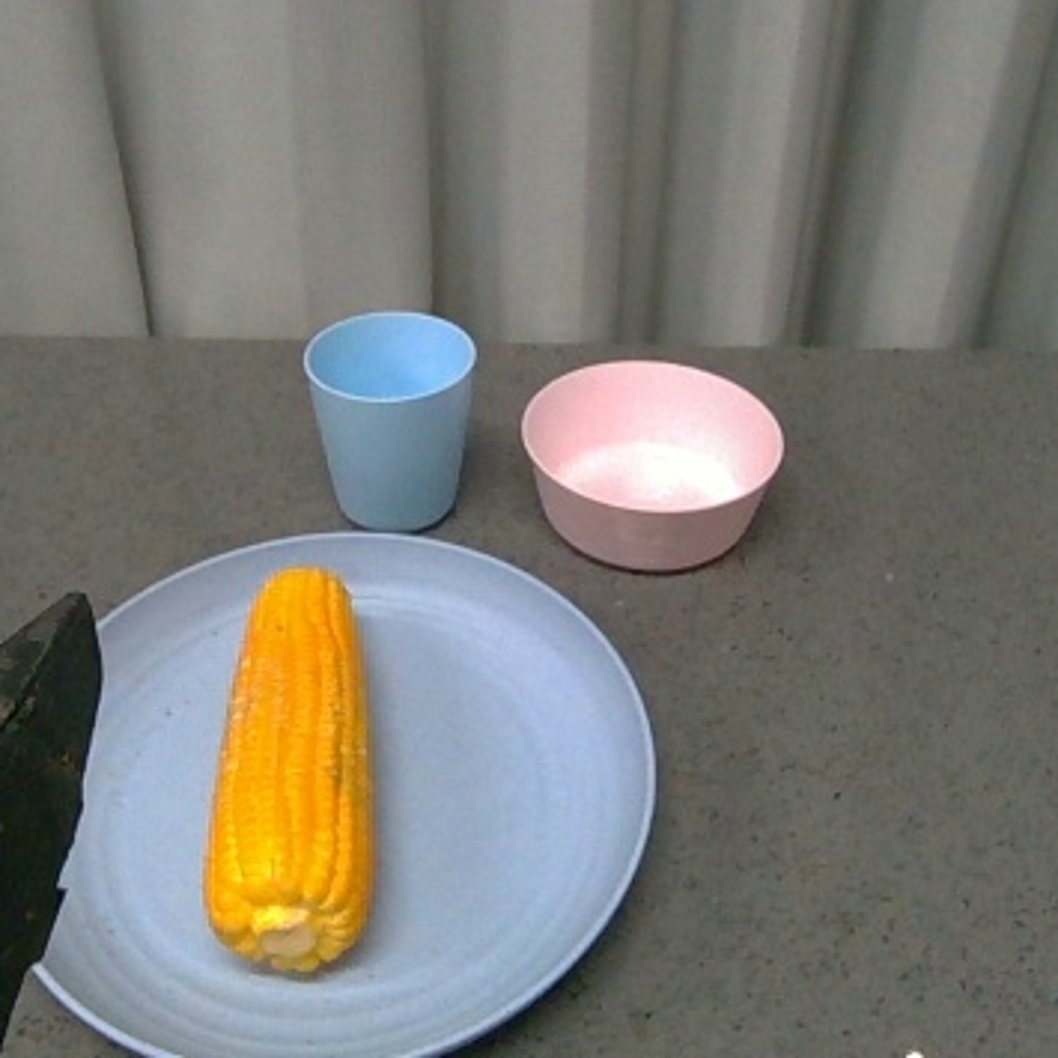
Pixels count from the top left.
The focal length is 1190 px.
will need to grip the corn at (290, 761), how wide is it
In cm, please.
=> 4.9 cm.
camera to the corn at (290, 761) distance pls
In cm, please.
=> 37.6 cm.
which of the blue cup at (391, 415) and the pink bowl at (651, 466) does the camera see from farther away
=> The pink bowl.
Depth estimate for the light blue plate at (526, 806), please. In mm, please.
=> 415 mm.
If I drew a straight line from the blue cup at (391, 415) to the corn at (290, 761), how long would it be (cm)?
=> 16.8 cm.
